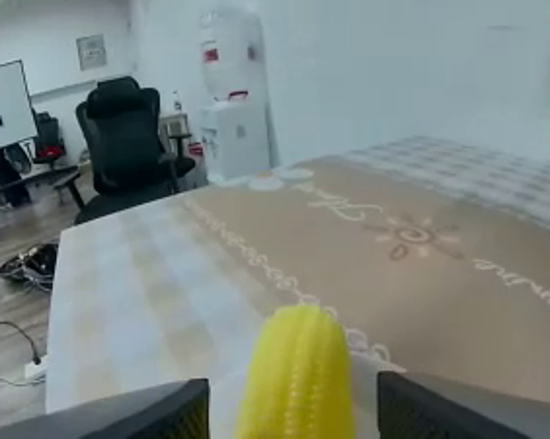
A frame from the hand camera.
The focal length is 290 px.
Compute the depth of point (506, 268) in camera coordinates. Give it in mm. Roughly is fine. Just the number.
236
Compute the depth of point (153, 240) in camera coordinates. Give it in mm. Roughly is fine. Just the number.
365
Compute the depth of point (424, 174) in camera coordinates. Give it in mm. Roughly is fine. Just the number.
498
Compute the depth of point (320, 201) in camera coordinates. Give it in mm. Roughly is fine. Just the number.
425
Compute the depth of point (117, 43) in camera coordinates. Give it in mm. Roughly is fine. Just the number.
4294
